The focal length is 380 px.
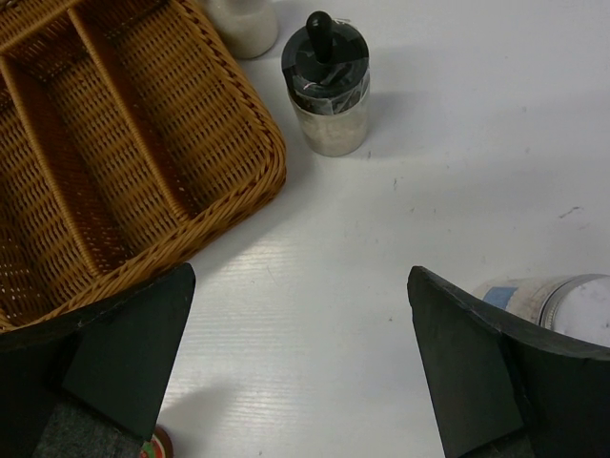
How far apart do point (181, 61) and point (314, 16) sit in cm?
22.4

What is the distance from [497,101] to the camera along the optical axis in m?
0.346

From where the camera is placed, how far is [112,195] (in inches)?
14.67

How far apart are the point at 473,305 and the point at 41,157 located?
0.377m

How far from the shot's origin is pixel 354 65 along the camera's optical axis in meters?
0.253

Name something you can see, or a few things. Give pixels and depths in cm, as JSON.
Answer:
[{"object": "squat black-capped bottle", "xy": [326, 86], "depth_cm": 25.3}]

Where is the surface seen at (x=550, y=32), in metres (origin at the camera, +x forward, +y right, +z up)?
(0.349, 0.224, 0.183)

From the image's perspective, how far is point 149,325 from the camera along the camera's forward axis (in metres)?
0.112

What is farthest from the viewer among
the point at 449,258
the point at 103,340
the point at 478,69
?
the point at 478,69

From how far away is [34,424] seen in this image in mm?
68

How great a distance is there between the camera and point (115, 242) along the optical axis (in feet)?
1.153

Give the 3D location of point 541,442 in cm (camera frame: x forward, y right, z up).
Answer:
(6.5, 4.0, -3.8)

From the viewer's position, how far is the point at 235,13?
325 mm

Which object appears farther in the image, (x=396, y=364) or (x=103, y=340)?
(x=396, y=364)

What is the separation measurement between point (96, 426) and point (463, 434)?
89 millimetres

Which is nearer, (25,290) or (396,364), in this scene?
(396,364)

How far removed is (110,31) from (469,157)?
1.282ft

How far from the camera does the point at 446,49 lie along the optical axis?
1.183 feet
